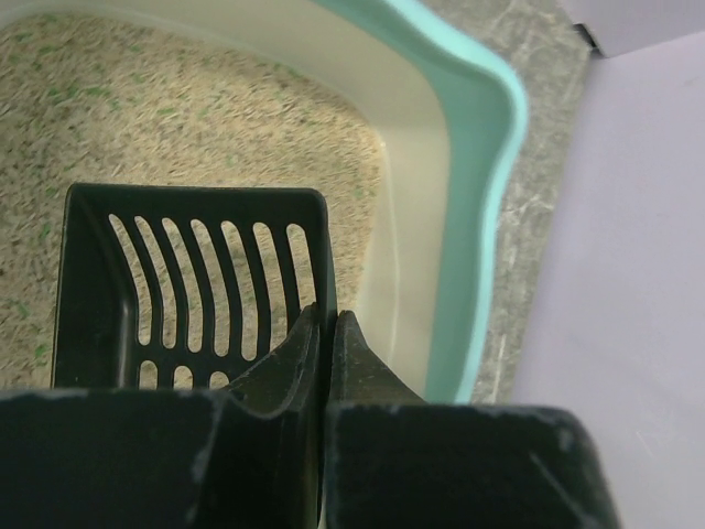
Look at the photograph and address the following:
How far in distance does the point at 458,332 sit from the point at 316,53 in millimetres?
220

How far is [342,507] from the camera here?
0.097 ft

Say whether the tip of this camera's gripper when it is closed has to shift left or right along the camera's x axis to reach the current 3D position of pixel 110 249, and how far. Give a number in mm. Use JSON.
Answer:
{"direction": "left", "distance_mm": 92}

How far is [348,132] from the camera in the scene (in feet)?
1.184

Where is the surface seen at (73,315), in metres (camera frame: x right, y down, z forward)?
(-0.104, 0.018, 0.160)

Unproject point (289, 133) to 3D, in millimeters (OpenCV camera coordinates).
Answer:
(-48, -104, 336)

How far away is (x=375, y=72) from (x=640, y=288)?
40.0 cm

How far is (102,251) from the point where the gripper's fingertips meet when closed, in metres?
0.100

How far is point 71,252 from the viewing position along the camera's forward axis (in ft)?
0.522

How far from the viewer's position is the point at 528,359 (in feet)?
1.880

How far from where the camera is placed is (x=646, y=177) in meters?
0.515

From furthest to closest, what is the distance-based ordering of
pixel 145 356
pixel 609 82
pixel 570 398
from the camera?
pixel 609 82, pixel 570 398, pixel 145 356

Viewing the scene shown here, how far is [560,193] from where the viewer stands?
56.9 cm

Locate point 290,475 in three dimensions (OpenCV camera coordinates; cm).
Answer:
(-0.8, 2.8, 5.8)

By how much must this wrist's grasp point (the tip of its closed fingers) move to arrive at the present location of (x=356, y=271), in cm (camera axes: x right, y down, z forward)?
(1.1, -1.4, 24.5)

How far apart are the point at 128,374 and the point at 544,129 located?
53.0cm

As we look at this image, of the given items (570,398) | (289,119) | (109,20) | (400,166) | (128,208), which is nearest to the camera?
(128,208)

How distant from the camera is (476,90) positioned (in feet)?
0.867

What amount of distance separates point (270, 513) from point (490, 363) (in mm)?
508

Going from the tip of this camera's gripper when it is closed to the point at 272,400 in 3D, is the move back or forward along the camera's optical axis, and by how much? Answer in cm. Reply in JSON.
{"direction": "back", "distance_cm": 7.6}

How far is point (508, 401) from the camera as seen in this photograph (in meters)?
0.561

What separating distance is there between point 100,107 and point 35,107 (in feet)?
0.112

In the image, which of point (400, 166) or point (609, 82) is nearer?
point (400, 166)

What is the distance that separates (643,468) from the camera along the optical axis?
45.6cm

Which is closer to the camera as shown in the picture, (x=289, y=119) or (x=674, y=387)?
(x=289, y=119)

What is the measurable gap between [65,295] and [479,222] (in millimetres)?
221

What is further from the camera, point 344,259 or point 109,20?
point 344,259
